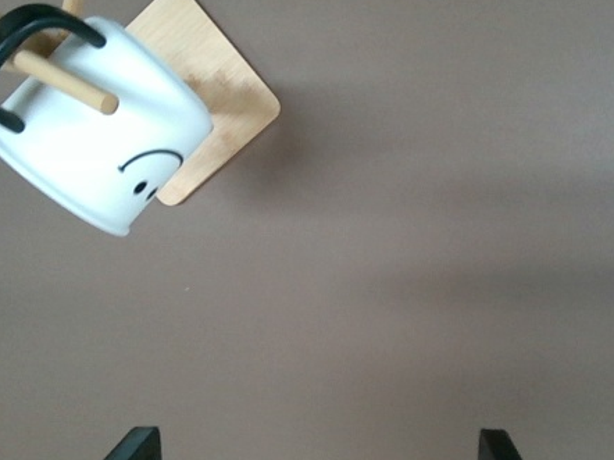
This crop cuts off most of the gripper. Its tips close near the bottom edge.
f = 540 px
wrist-cam vertical offset from the gripper's centerline to the cup at (102, 164)	98 mm up.
sideways offset of the cup at (102, 164) from fingertips	119 mm to the left.
fingertip plane to the cup at (102, 164)	118 mm.
